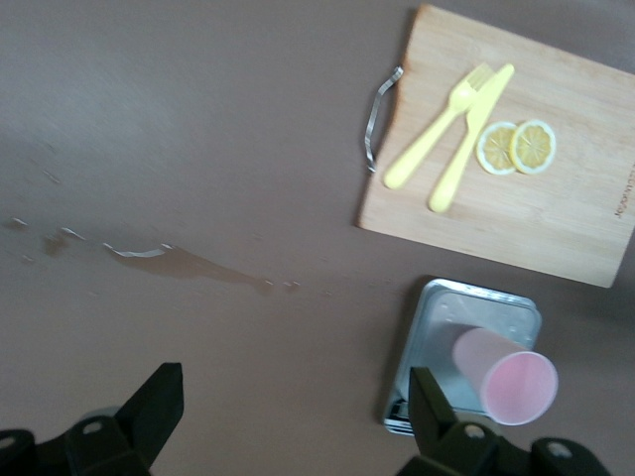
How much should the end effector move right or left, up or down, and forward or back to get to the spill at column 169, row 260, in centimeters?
15.8 cm to the left; 1.9 cm up; 26.3 cm forward
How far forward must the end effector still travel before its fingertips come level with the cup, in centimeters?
around 20.3 cm
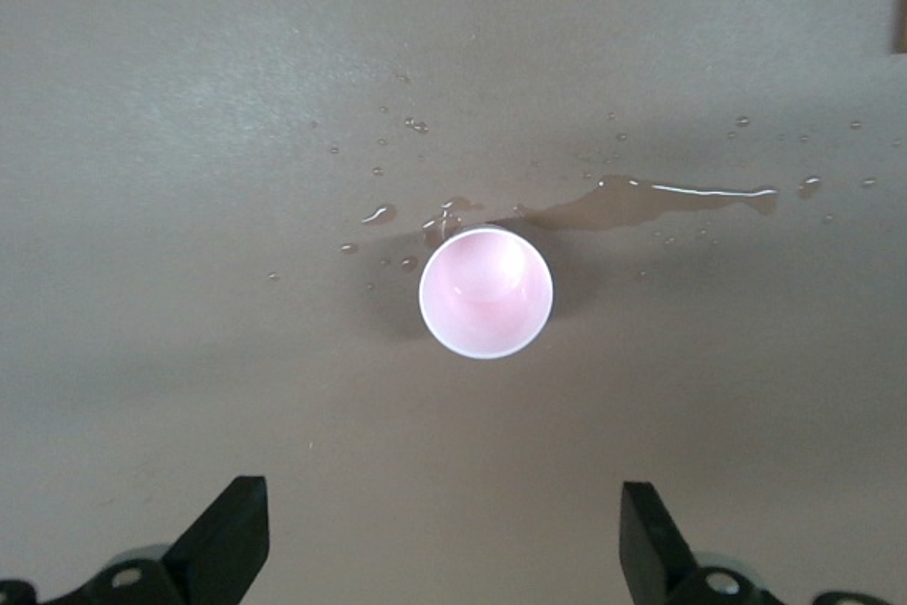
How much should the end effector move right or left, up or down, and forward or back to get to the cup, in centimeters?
1.2 cm to the right; 4.2 cm up; 25.9 cm forward
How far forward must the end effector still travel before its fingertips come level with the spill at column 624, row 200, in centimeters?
around 26.3 cm
